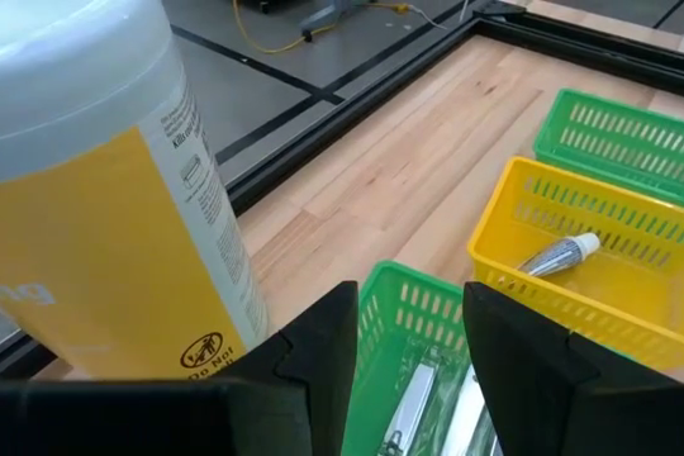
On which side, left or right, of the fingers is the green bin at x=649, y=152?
right
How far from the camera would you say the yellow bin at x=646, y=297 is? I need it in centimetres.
around 30.1 centimetres
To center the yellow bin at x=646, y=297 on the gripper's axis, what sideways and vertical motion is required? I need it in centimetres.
right by 19.0 centimetres; down by 9.3 centimetres
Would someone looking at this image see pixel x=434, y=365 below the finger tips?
yes
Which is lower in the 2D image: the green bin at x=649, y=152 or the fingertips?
the fingertips
